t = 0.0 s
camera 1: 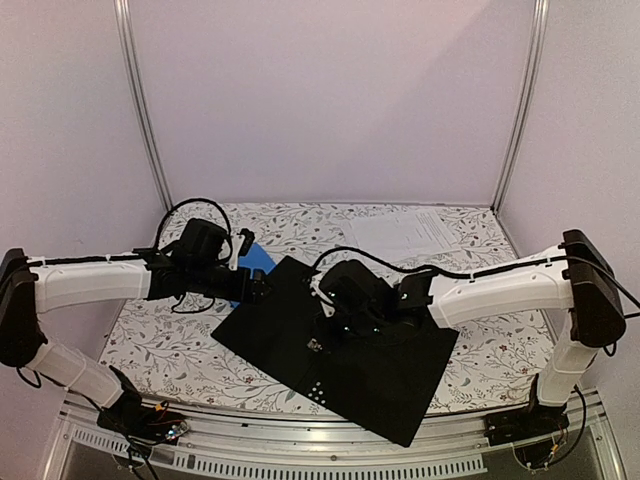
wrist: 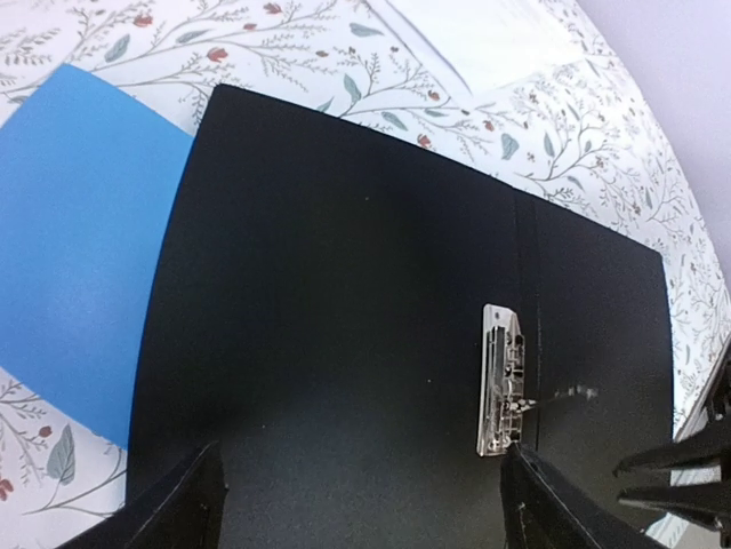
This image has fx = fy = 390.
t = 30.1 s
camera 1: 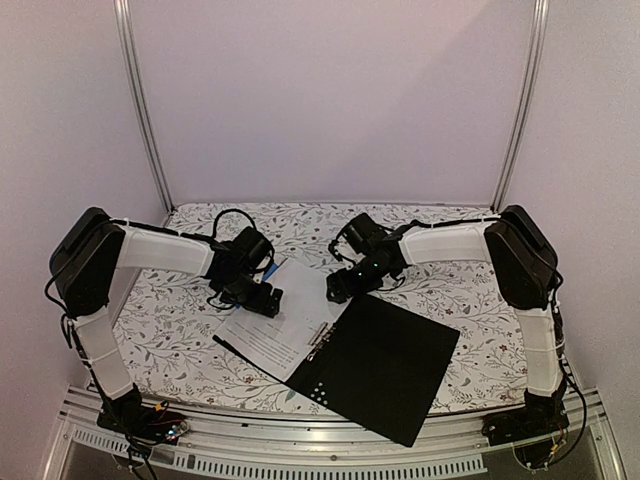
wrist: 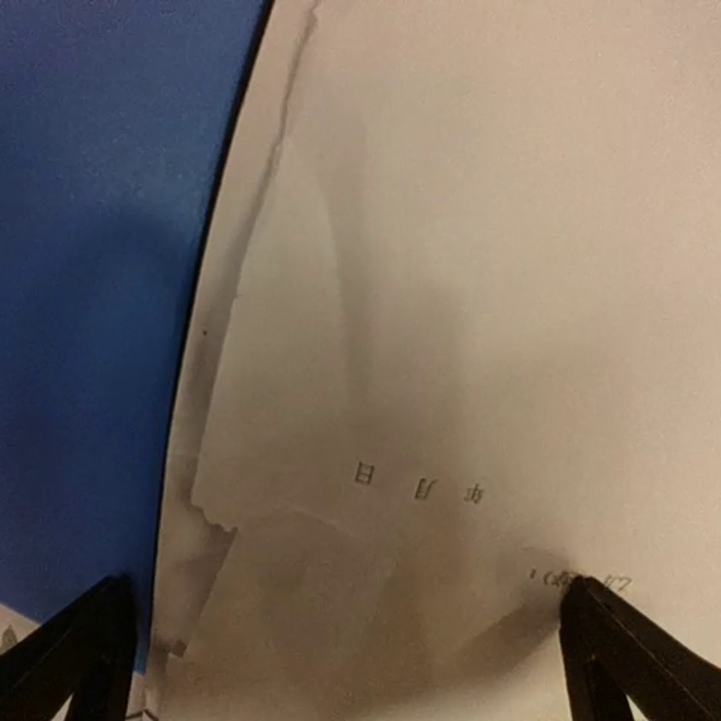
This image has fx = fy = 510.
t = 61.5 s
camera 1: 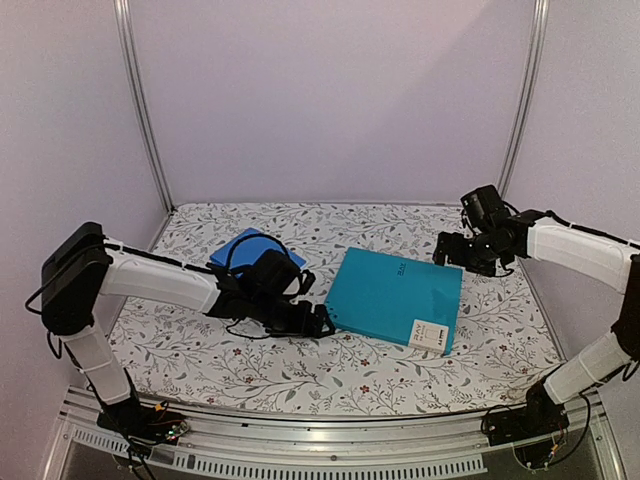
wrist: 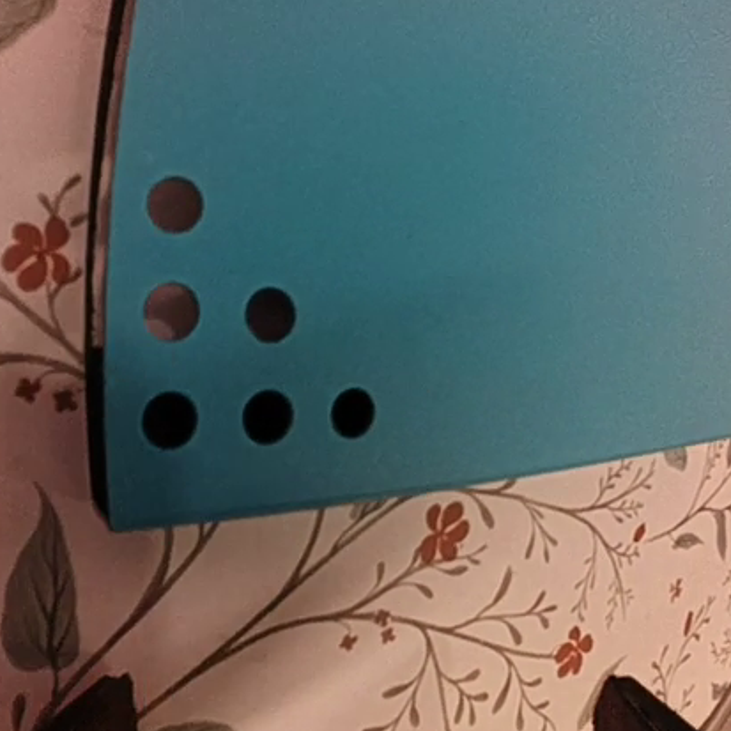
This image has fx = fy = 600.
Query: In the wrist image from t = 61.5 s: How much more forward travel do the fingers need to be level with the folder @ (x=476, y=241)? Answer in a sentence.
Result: The approach depth from the fingertips to the folder @ (x=476, y=241) is about 4.6 centimetres.
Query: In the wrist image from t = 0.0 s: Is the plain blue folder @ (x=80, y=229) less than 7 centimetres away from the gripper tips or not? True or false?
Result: False.
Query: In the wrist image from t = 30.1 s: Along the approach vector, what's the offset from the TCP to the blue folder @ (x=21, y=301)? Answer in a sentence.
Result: The gripper's remaining advance to be level with the blue folder @ (x=21, y=301) is 2.0 centimetres.
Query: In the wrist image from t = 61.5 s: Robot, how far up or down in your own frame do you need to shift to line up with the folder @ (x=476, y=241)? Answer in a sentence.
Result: The end-effector-frame vertical offset from the gripper line to the folder @ (x=476, y=241) comes out to 6.9 centimetres up.
